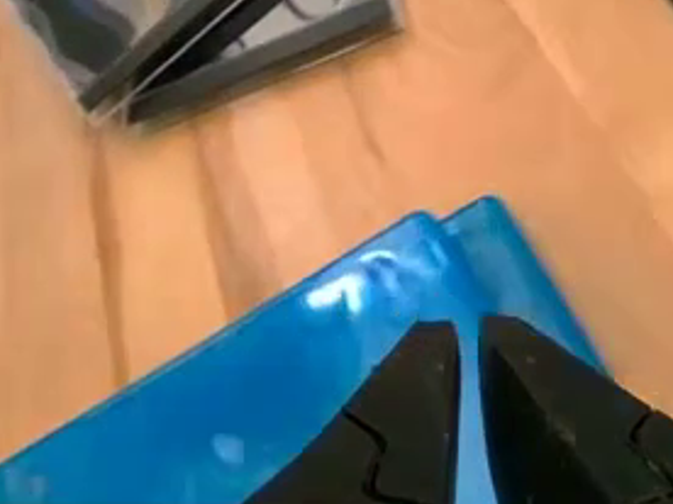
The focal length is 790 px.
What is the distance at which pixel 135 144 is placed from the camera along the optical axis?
1.089 feet

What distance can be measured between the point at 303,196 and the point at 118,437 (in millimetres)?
99

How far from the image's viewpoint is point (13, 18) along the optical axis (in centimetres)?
42.3

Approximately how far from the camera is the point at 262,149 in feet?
0.97

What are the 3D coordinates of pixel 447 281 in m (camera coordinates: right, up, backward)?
(0.029, -0.007, -0.206)

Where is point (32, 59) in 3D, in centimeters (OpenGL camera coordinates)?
(-15.1, 9.7, -39.7)

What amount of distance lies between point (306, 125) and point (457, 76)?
5.9 cm

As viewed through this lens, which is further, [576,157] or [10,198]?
[10,198]

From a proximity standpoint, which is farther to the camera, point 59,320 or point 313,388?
point 59,320

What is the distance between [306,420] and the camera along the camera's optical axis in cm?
20.3

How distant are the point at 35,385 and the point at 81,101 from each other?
11.7 centimetres

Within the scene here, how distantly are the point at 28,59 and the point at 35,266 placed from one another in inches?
5.18

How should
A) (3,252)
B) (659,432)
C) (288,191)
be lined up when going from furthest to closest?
1. (3,252)
2. (288,191)
3. (659,432)

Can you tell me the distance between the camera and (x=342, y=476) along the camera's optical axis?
6.5 centimetres

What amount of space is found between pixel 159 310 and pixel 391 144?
0.10 meters

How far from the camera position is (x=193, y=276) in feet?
0.93

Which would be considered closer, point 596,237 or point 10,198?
point 596,237

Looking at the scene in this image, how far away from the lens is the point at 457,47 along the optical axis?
0.915ft

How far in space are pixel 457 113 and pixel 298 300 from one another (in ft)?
0.29

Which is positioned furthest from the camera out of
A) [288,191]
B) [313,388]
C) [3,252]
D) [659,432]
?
[3,252]

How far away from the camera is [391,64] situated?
11.40 inches

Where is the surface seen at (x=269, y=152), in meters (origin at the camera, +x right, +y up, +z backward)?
(-0.025, 0.038, -0.295)

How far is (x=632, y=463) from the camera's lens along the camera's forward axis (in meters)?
0.07
